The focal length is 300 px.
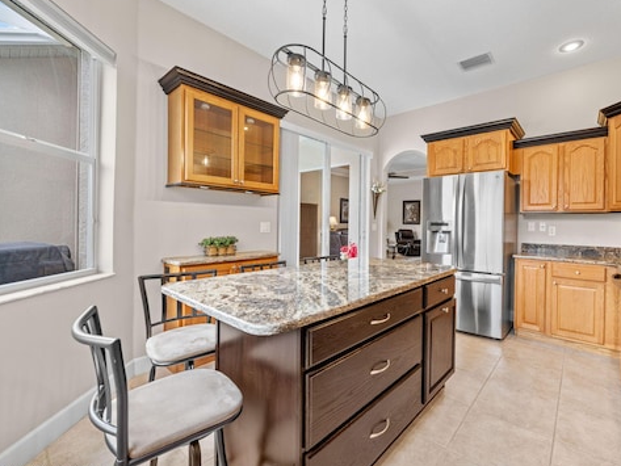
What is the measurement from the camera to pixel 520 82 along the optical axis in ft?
11.0

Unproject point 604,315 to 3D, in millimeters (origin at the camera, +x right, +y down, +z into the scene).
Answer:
(2773, 776, 2512)

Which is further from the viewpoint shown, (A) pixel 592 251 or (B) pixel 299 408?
(A) pixel 592 251

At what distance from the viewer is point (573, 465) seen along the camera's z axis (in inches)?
57.6

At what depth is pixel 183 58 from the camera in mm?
2799

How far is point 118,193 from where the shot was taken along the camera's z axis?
2453 mm

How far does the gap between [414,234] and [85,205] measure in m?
8.13

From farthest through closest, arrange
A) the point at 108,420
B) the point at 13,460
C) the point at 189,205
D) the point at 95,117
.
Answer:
the point at 189,205 > the point at 95,117 > the point at 13,460 > the point at 108,420

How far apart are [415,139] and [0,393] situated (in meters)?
4.76

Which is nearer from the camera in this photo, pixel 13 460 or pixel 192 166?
pixel 13 460

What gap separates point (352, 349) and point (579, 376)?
237 cm

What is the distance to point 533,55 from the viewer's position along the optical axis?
2787mm

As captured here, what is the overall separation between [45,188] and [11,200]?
0.21m

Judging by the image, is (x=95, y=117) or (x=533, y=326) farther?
(x=533, y=326)

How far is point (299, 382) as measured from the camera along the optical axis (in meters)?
1.08

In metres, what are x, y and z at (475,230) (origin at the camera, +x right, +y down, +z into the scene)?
(1.87, -0.04, 3.14)

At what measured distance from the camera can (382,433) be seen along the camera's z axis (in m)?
1.48

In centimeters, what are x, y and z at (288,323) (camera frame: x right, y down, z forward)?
(-6, 29, 101)

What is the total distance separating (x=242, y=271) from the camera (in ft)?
7.90

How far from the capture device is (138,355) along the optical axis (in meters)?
2.69

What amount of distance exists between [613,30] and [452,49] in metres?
1.40

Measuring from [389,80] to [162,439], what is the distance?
3954mm

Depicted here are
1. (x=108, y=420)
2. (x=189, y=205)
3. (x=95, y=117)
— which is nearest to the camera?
(x=108, y=420)
